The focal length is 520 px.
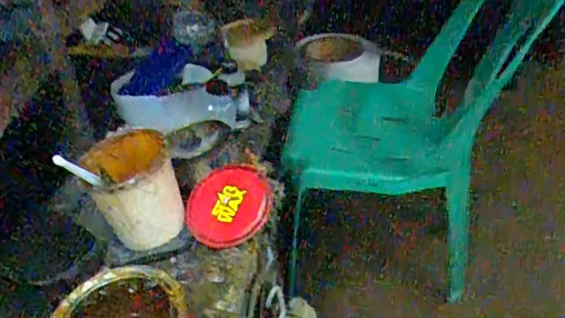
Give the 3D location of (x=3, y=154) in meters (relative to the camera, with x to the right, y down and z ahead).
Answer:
(-0.272, -0.004, 0.510)

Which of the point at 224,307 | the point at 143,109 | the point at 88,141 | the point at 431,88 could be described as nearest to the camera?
the point at 224,307

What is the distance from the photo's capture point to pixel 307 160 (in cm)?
92.3

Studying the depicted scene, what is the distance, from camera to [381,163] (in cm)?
89.3

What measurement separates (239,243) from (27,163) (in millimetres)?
228

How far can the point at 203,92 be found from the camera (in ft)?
2.407

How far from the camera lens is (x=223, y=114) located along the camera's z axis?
29.71 inches

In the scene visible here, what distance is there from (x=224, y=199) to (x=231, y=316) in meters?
0.131

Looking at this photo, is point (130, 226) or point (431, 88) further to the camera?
point (431, 88)

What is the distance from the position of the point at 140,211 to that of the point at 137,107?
0.929 ft

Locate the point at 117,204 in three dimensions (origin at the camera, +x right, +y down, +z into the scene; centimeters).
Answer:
(-16.1, 4.5, 51.2)

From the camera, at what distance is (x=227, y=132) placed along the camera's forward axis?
66.7 centimetres

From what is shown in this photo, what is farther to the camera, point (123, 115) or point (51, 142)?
point (123, 115)

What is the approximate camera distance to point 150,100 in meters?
0.754

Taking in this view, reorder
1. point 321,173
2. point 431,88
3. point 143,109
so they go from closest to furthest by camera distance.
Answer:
point 431,88
point 143,109
point 321,173

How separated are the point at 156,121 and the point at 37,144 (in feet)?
0.819

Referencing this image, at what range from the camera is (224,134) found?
660 mm

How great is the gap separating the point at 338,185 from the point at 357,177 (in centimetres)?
4.5

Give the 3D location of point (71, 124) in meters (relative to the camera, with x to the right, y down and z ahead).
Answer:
(-0.226, -0.036, 0.560)

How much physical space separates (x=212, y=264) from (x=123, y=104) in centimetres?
34.1

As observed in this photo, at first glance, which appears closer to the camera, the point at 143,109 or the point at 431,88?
the point at 431,88

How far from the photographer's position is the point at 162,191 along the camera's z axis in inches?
20.98

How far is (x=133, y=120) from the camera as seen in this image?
0.788m
